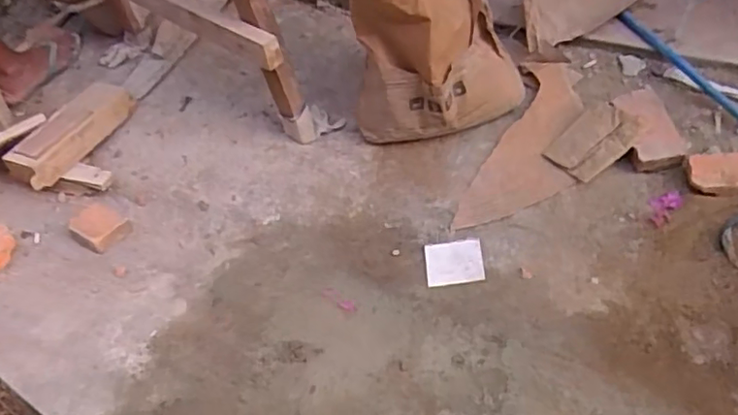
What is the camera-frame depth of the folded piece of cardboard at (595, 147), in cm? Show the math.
Opposite edges: (624, 112), (565, 171)
Real size across the line of sight ≈ 16.3 cm
Size in the image = √((624 - 565)² + (171 - 112)²) = 83 px
Focal length ≈ 610 px
Depth = focal length × real size / size in the image = 610 × 16.3 / 83 = 119.8 cm
